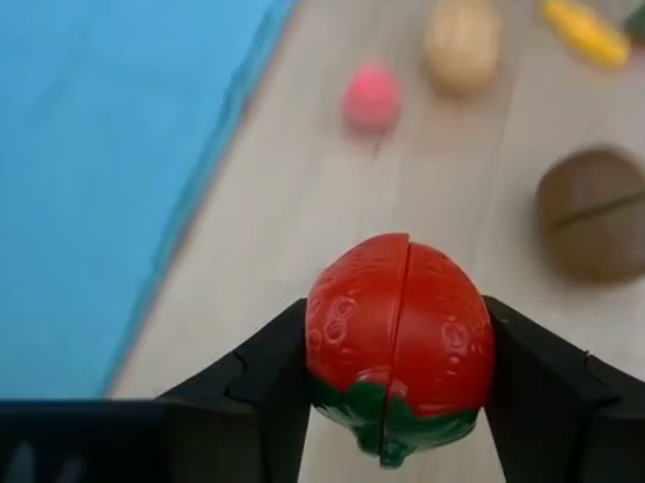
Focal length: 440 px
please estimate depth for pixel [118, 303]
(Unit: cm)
approximately 21.1cm

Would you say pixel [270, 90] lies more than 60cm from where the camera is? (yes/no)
no

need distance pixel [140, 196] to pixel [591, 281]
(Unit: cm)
approximately 22.4cm

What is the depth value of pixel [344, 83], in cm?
approximately 25.7cm

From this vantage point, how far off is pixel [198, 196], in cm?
approximately 23.1cm

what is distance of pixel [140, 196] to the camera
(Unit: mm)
approximately 232mm

